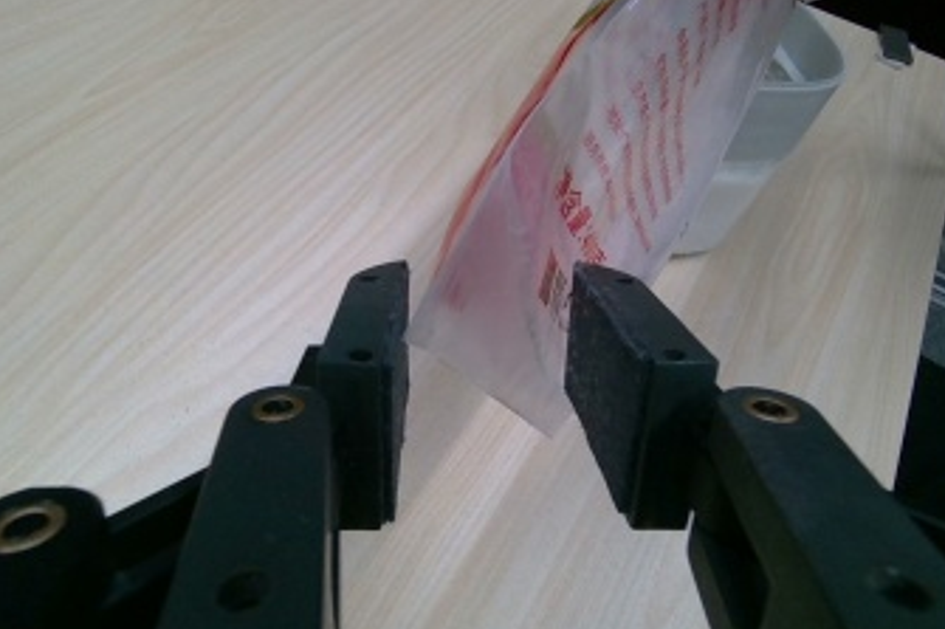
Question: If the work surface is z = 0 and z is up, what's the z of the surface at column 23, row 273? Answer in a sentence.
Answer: The surface at column 23, row 273 is 0.0 cm above the work surface.

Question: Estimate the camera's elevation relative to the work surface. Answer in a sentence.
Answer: The lens's height over the work surface is 22.7 cm.

